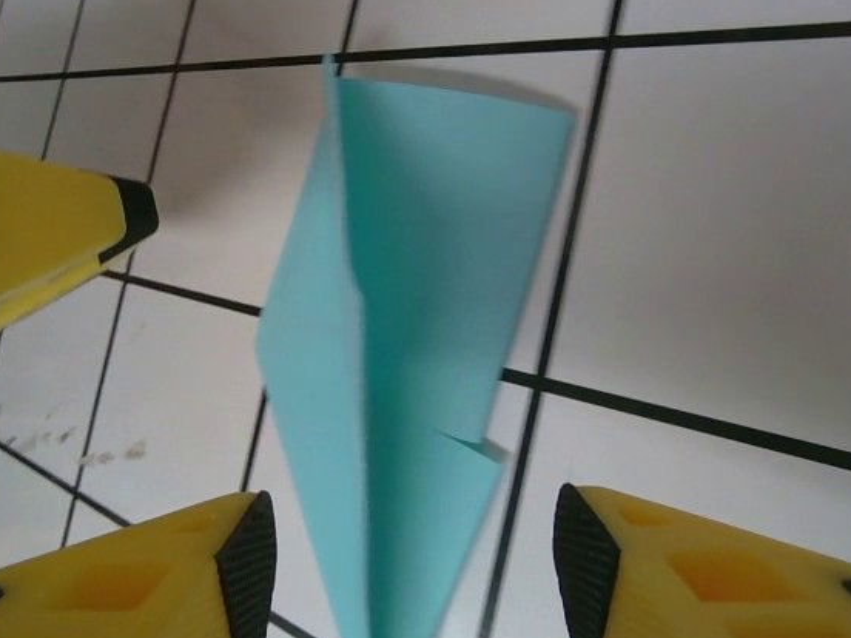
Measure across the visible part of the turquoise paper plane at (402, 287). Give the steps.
Physical span ≈ 17.5 cm
Edge pixels: (334, 616), (444, 89)
Span in pixels = √((444 - 334)² + (616 - 89)²) = 538 px
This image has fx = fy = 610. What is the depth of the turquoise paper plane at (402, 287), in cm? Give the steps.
Distance = focal length · physical span / span in pixels = 610 · 17.5 / 538 = 19.8 cm
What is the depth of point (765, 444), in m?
0.14
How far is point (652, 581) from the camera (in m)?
0.06
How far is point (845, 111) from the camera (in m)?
0.14
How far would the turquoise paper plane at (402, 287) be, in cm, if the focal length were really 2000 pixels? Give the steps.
Distance = focal length · physical span / span in pixels = 2000 · 17.5 / 538 = 65.1 cm
